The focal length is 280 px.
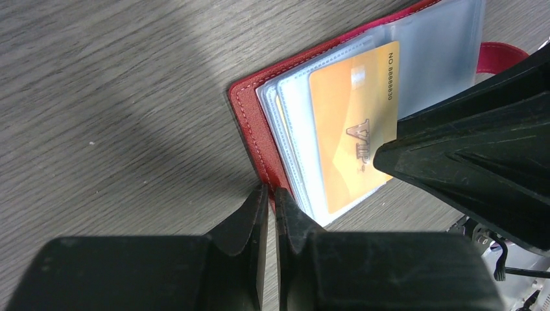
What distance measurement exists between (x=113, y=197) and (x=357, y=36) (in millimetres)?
133

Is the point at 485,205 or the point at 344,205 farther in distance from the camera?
the point at 344,205

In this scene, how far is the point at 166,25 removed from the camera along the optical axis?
0.325 feet

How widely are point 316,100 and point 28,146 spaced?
112 millimetres

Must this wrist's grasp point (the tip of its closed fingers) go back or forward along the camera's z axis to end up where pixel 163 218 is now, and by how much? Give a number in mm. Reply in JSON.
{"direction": "back", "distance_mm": 18}

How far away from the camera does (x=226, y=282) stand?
48 millimetres

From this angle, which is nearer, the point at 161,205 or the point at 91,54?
the point at 91,54

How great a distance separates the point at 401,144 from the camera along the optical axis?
5.45 inches

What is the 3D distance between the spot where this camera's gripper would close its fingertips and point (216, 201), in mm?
28

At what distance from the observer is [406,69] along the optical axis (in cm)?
15.2

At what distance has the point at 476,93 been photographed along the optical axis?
0.135 m

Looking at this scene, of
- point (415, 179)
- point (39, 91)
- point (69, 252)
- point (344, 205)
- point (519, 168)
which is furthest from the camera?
point (344, 205)

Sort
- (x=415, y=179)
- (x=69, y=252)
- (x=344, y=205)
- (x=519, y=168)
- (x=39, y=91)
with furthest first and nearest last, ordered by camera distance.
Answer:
(x=344, y=205)
(x=415, y=179)
(x=519, y=168)
(x=39, y=91)
(x=69, y=252)

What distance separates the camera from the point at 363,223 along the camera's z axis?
8.35 inches

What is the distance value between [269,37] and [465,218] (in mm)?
299

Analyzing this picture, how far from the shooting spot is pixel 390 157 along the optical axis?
142 millimetres

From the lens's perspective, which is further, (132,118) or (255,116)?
(255,116)

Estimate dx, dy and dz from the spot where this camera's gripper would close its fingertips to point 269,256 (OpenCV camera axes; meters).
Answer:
(0.000, 0.046, 0.029)

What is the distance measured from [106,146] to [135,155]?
11 mm

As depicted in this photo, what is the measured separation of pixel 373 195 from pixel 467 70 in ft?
0.329

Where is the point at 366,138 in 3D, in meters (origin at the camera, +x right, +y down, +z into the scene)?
(0.050, -0.010, 0.155)

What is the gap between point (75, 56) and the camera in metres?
0.091

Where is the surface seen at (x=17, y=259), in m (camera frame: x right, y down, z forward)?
(-0.101, 0.041, 0.109)

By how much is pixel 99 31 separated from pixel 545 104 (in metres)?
0.158

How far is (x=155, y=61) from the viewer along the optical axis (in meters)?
0.102

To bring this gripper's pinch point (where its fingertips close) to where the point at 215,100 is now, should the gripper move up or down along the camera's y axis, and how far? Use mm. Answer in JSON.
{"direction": "up", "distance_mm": 42}

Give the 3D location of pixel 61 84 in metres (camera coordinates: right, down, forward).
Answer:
(-0.071, -0.024, 0.092)
